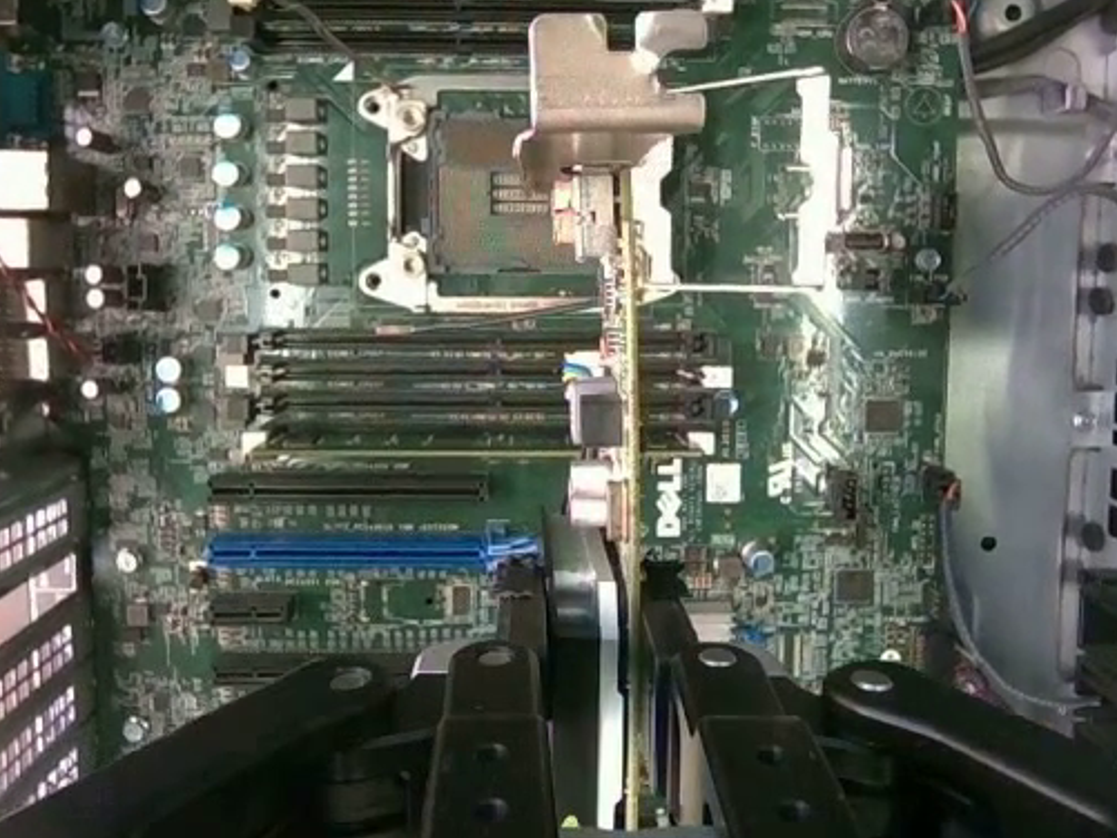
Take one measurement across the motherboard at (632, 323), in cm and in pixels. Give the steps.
Physical span ≈ 28.6 cm
Opposite edges: (74, 328), (945, 321)
Span in the image = sqrt((945 - 74)^2 + (328 - 321)^2) = 871 px
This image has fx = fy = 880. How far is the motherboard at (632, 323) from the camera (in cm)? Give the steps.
Depth = focal length * physical span / span in the image = 880 * 28.6 / 871 = 28.9 cm
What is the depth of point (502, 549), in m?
0.282
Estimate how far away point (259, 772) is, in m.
0.083
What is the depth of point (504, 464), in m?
0.290
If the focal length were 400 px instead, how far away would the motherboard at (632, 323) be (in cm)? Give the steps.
Depth = focal length * physical span / span in the image = 400 * 28.6 / 871 = 13.1 cm
